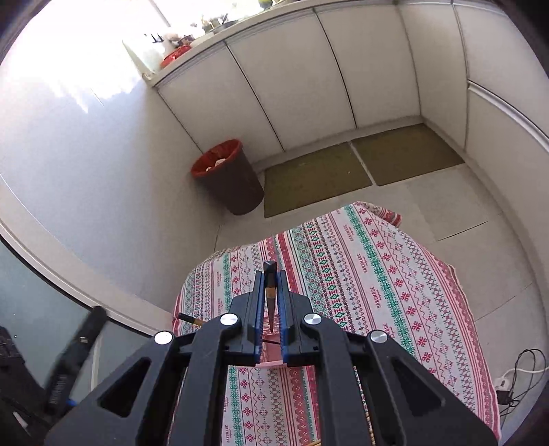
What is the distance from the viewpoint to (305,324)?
0.07m

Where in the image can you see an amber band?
(270, 292)

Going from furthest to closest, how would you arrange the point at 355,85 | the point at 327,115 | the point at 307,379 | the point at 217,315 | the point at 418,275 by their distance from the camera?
1. the point at 327,115
2. the point at 355,85
3. the point at 217,315
4. the point at 418,275
5. the point at 307,379

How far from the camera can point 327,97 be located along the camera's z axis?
825mm

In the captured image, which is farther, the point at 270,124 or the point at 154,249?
the point at 270,124

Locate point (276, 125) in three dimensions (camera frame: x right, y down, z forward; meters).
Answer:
(0.027, -0.496, 0.947)

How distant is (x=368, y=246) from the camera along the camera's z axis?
37.6cm

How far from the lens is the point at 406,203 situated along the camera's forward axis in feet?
2.21

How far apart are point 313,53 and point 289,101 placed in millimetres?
265

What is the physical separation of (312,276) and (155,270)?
0.51m

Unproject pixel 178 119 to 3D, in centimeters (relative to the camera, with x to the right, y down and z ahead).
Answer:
(-46.3, -54.1, 89.6)

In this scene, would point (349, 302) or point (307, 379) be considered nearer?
point (307, 379)

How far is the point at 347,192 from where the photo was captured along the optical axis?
83.3 centimetres

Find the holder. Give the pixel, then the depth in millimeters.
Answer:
[273, 364], 227 millimeters

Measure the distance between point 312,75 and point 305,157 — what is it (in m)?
0.46

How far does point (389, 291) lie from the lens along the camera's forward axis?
30.9 cm

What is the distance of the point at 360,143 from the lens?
0.99 metres

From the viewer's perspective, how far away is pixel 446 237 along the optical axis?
526 millimetres

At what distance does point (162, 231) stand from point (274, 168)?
2.309ft
